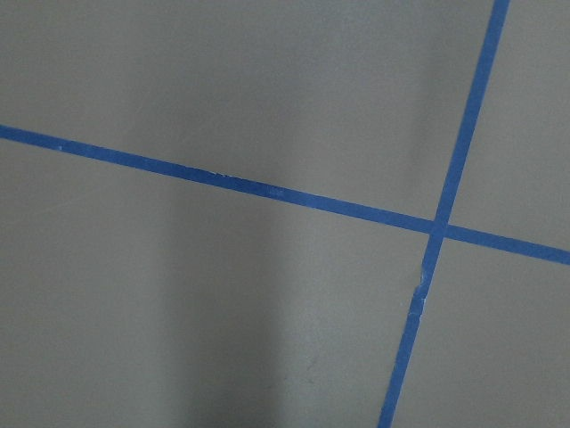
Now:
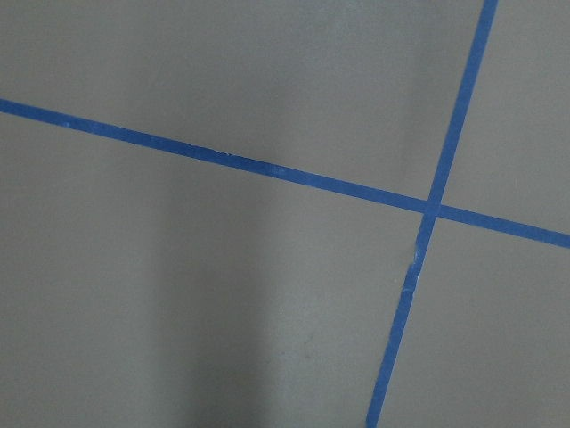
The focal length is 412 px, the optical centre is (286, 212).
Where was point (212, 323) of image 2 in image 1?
[212, 347]
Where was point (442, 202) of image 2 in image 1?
[449, 222]
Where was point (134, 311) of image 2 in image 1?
[133, 336]
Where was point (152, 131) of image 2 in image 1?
[146, 153]
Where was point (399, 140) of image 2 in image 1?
[403, 158]
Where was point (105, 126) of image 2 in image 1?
[98, 148]
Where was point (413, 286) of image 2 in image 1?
[420, 310]
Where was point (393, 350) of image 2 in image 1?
[399, 376]
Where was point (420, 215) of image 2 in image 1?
[426, 236]
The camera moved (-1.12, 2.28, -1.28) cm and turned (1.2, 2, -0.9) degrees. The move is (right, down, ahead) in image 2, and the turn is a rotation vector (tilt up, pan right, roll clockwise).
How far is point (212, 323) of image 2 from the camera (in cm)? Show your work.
Match in image 1: (212, 347)
Lens distortion: small
With the camera's turn undone = (212, 347) rotated by (-1.2, -2, 0.9) degrees = (194, 356)
Parallax in y = 356 - 323 = 33 px
Pixels from centre = 356 - 212 = 144 px
Depth = (focal length × move down - pixels from centre × move ahead) / parallax = (412 × 2.28 - 144 × (-1.28)) / 33 = (939.36 - (-184.32)) / 33 = 1123.68 / 33 = 34.1 cm
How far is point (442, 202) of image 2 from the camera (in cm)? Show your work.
Match in image 1: (449, 222)
Lens distortion: small
With the camera's turn undone = (449, 222) rotated by (-1.2, -2, 0.9) degrees = (432, 233)
Parallax in y = 233 - 202 = 31 px
Pixels from centre = 233 - 212 = 21 px
Depth = (focal length × move down - pixels from centre × move ahead) / parallax = (412 × 2.28 - 21 × (-1.28)) / 31 = (939.36 - (-26.88)) / 31 = 966.24 / 31 = 31.2 cm
